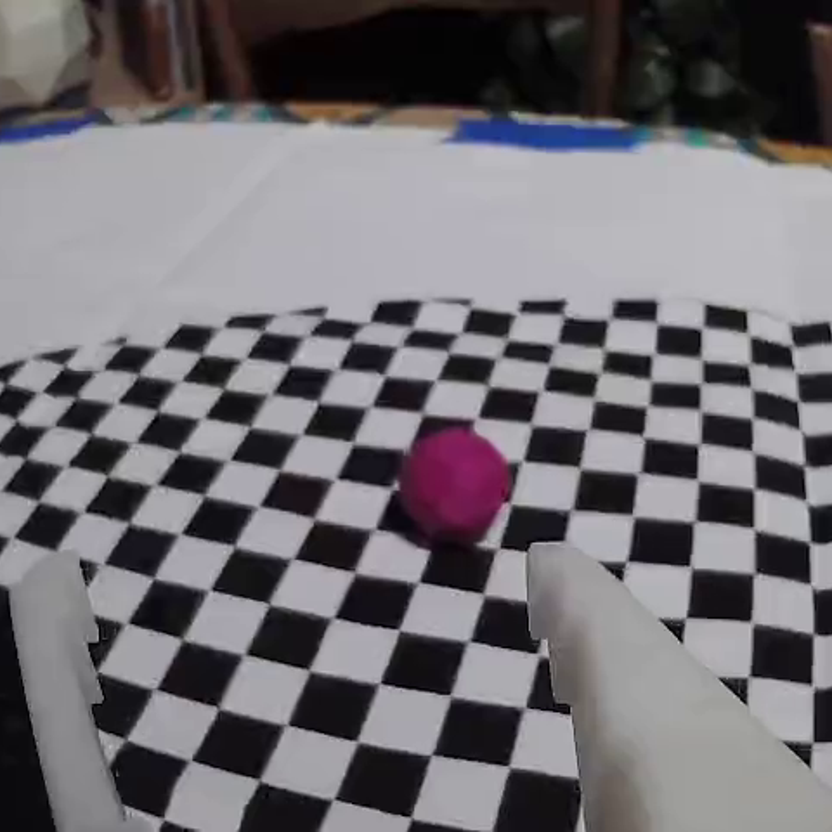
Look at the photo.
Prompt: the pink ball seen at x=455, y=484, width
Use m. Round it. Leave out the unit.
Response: 0.03

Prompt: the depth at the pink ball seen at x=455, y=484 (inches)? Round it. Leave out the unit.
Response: 11

